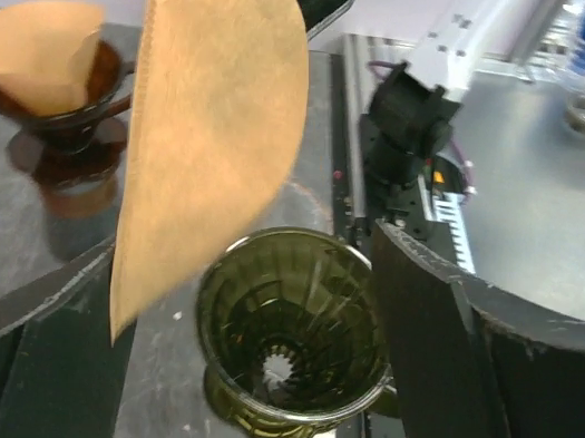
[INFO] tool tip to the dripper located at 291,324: 0.177 m
